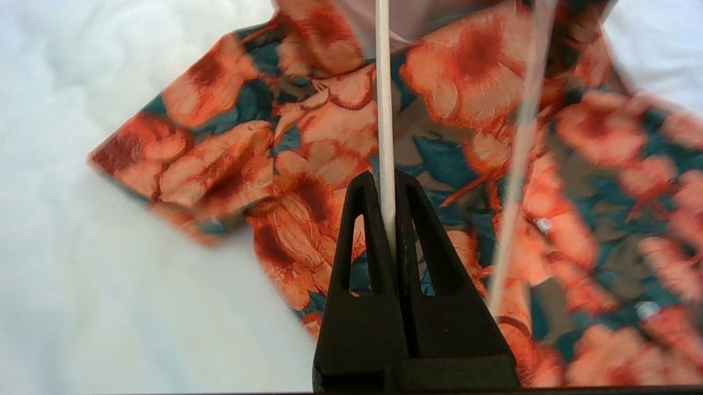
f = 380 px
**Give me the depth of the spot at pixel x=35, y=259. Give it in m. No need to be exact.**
0.28

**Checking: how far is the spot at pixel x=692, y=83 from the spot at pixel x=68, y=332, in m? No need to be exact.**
0.68

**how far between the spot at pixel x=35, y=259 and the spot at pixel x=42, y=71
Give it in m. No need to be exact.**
0.19

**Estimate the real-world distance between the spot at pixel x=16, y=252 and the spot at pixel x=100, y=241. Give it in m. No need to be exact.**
0.06

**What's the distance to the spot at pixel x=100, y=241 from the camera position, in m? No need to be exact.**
0.29

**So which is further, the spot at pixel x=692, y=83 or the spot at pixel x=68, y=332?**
spot at pixel x=692, y=83

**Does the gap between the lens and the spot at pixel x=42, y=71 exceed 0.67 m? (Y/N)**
N.

